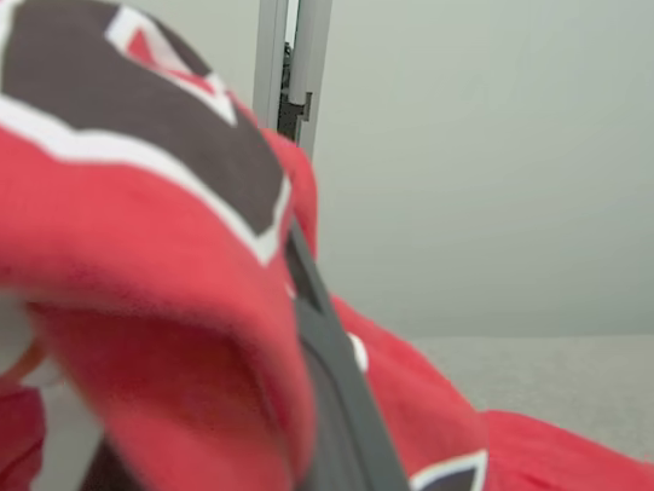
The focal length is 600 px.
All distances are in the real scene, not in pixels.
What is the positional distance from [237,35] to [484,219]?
1.317ft

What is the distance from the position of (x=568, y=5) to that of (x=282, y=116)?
0.358 metres

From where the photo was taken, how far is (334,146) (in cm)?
69.7

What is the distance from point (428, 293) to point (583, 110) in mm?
304

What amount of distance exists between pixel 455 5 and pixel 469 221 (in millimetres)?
276

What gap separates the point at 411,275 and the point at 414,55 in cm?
29.0

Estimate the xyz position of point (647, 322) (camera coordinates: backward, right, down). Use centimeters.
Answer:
(-97.1, 48.6, 11.5)

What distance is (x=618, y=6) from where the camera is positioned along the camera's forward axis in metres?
0.714

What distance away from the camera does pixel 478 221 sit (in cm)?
80.1

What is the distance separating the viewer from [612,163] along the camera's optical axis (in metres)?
0.814

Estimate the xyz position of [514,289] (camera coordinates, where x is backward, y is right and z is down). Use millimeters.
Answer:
(-868, 258, 60)

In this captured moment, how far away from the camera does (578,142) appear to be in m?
0.785

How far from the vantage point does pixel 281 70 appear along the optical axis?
0.646 meters

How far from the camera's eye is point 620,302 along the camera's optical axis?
0.936 m

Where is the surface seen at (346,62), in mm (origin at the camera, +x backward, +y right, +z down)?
(-655, 22, -205)

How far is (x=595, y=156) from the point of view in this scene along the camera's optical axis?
2.630ft

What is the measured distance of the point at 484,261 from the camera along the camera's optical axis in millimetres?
832
